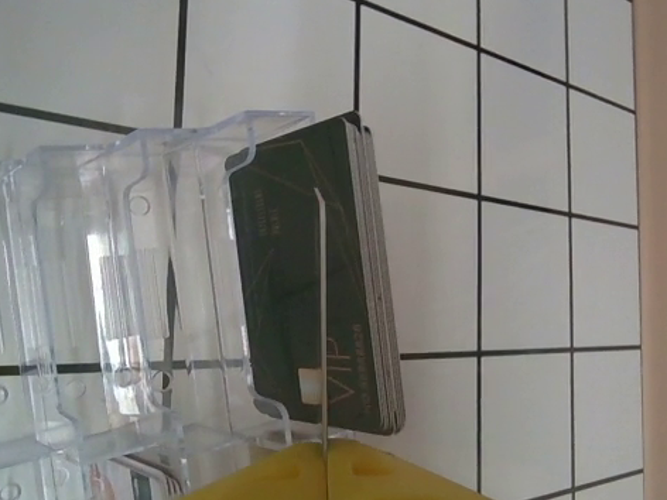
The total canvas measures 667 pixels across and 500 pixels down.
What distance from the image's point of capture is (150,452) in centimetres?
17.4

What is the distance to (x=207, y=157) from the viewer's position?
0.597ft

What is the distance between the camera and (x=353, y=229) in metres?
0.15

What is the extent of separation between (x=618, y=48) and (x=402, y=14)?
0.801 feet

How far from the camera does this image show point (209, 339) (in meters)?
0.25

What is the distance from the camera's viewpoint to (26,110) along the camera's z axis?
8.39 inches

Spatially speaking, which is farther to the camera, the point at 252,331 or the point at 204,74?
the point at 204,74

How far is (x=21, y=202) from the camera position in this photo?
0.21 m

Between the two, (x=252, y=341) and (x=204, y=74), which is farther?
(x=204, y=74)

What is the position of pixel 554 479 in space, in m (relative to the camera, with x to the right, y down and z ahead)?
(0.153, 0.159, 0.385)

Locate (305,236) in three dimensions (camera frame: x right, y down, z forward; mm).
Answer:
(-8, -4, 160)

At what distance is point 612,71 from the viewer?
46.8cm

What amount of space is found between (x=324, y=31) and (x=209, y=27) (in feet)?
0.22

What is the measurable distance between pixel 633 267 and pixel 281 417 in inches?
15.65

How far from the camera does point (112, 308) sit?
0.738ft

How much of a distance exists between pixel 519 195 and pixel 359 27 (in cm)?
15.8

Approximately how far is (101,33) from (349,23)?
5.36 inches

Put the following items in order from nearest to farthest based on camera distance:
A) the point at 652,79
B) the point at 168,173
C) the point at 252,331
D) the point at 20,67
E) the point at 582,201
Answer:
the point at 252,331 < the point at 20,67 < the point at 168,173 < the point at 582,201 < the point at 652,79

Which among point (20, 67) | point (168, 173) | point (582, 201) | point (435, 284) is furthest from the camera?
point (582, 201)

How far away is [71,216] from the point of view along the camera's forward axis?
0.22 meters

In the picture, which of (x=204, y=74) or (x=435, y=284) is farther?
(x=435, y=284)

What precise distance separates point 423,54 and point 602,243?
21.6cm

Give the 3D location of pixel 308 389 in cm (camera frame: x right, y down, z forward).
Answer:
(-0.7, 4.1, 16.4)
